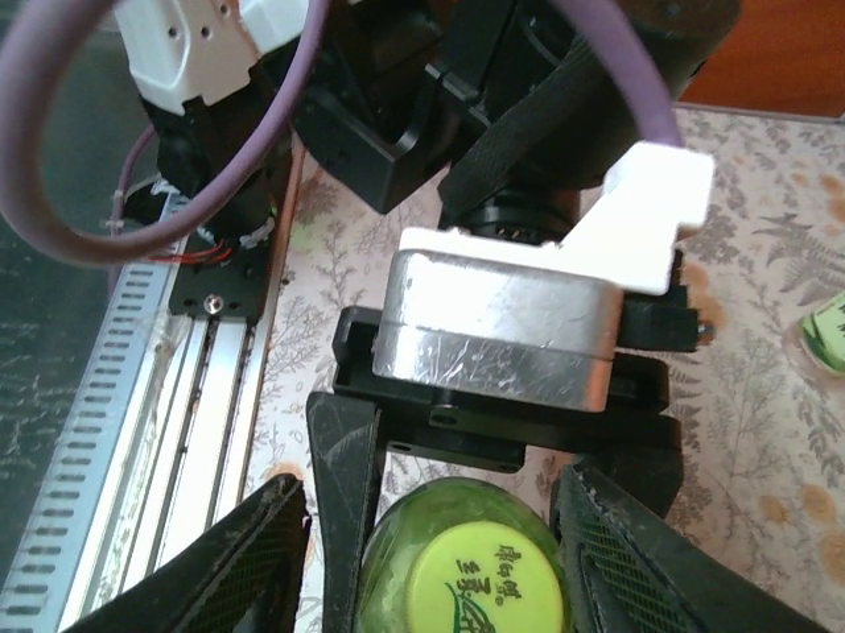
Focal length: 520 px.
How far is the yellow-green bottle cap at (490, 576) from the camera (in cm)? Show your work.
Physical size ≈ 2.8 cm
Opposite edges: (409, 576), (556, 576)
Size in the image = 556 - 409 = 147 px
Distance = focal length * physical size / size in the image = 520 * 2.8 / 147 = 9.9 cm
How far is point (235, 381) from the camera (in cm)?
39.0
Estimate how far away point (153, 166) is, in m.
0.482
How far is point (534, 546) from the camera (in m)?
0.098
